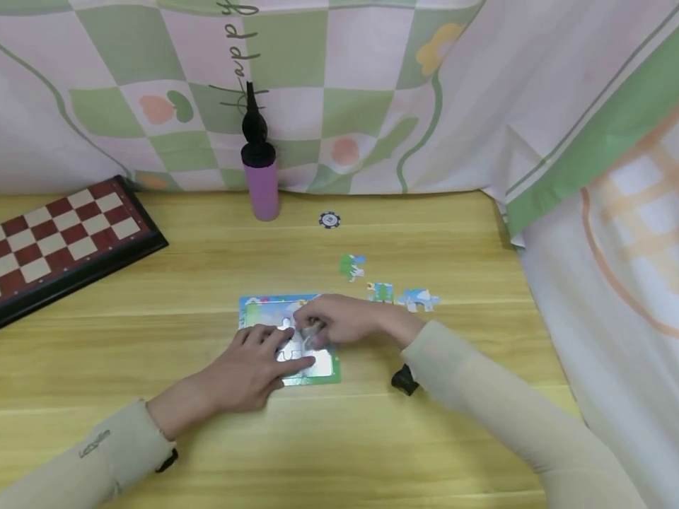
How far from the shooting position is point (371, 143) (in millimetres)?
500

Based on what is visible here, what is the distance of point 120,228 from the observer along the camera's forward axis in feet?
1.689

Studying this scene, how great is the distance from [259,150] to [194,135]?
0.359 feet

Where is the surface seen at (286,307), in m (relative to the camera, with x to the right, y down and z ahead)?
(-0.085, 0.094, 0.532)

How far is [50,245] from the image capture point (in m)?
0.485

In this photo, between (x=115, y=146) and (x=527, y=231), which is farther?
(x=527, y=231)

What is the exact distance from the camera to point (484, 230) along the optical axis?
65.0 cm

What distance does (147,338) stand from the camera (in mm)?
473

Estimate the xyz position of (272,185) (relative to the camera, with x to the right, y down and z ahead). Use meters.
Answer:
(-0.111, -0.125, 0.547)

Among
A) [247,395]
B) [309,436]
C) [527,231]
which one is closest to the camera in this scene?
[247,395]

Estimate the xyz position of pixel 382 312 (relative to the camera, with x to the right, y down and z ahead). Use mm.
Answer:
(53, 81, 430)

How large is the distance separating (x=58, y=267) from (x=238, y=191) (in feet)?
1.070

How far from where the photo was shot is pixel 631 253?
435 millimetres

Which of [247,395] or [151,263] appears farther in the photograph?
[151,263]

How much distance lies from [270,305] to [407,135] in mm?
361

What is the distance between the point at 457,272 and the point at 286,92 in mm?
414

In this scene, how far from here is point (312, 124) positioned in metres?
0.451

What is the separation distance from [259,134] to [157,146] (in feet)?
0.572

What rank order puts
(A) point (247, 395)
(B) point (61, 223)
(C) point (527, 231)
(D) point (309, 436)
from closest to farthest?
(A) point (247, 395), (D) point (309, 436), (B) point (61, 223), (C) point (527, 231)

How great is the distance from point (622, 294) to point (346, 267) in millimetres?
363

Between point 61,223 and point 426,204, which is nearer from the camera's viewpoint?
point 61,223

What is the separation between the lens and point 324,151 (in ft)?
1.762

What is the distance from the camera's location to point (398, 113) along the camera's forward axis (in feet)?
1.500
